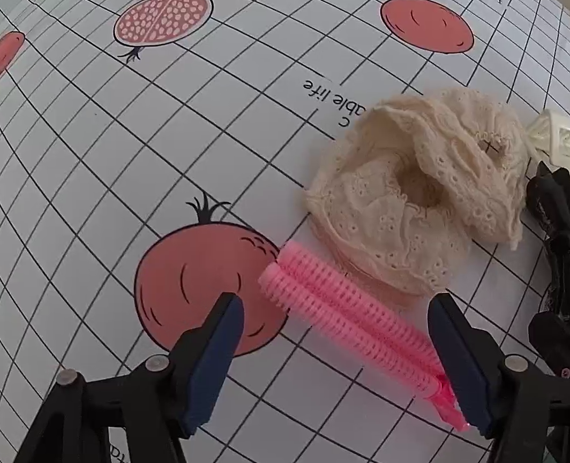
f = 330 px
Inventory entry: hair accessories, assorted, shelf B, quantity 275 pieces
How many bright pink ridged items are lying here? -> Just one.
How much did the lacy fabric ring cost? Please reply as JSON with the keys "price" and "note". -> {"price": null, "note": "The photo doesn't show what it cost, so I can't tell."}
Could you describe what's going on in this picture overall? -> A gripper with dark fingers is positioned over a white surface printed with a dark grid and red fruit drawings. A bright pink, ridged, folded-looking item lies between the fingers, next to a beige, lacy ring of gathered fabric. Parts of a black item and a pale item show at the right edge.
Please determine how far apart the surface at [244, 299] and the surface at [345, 374] are. Use a full sentence. -> Between the surface at [244, 299] and the surface at [345, 374], the distance is 52 millimetres.
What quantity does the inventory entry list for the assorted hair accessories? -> 275 pieces
What's the 3D distance the surface at [163, 164] to the springy pink hair roller at [351, 312]? Use a full sentence. -> Between the surface at [163, 164] and the springy pink hair roller at [351, 312], the distance is 105 millimetres.
For this image, determine the depth of the surface at [345, 374]. Use a full sentence. -> By my estimate, the surface at [345, 374] is 125 millimetres from the camera.
